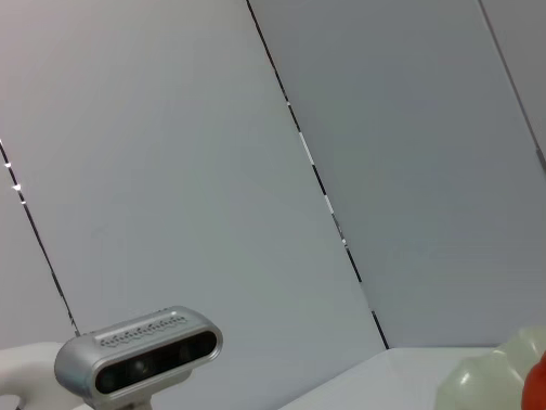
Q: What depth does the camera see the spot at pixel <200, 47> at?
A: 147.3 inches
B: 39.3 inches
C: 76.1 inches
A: B
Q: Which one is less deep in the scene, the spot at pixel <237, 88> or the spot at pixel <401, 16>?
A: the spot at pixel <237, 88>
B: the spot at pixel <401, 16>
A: B
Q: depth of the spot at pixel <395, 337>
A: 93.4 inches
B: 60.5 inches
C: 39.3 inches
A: C
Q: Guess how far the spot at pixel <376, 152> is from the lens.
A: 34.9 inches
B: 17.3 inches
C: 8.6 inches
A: A
